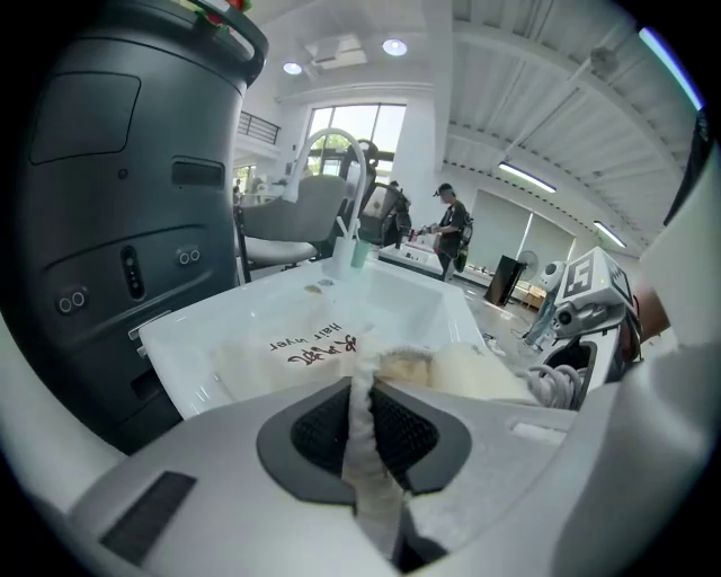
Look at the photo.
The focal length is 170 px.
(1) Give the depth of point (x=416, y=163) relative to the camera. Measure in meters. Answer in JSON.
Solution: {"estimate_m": 3.798}
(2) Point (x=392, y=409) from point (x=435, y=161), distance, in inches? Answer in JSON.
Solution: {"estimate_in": 190.7}
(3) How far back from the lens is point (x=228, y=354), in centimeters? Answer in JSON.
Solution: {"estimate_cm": 16.0}
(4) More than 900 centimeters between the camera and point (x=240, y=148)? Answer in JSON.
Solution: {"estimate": false}
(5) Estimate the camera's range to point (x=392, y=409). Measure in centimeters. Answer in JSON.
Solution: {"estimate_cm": 7.8}
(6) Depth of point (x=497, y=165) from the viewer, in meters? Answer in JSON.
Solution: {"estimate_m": 2.657}
